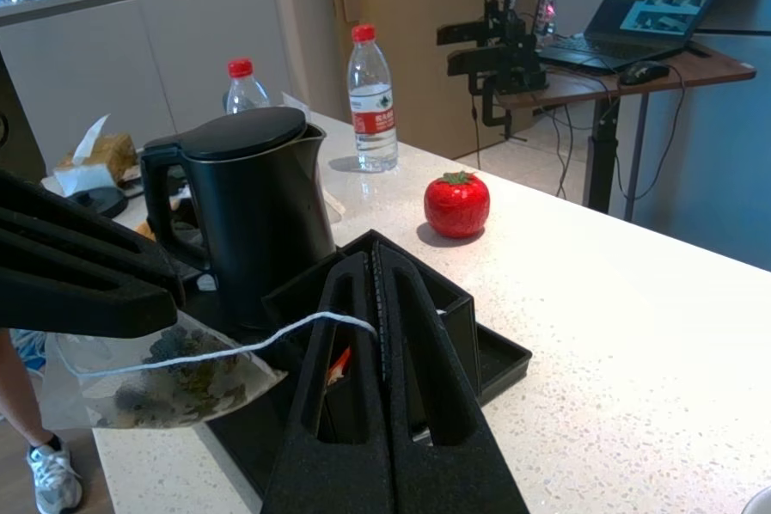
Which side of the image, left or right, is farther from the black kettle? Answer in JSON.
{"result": "right"}

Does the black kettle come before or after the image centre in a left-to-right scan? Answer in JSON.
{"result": "before"}

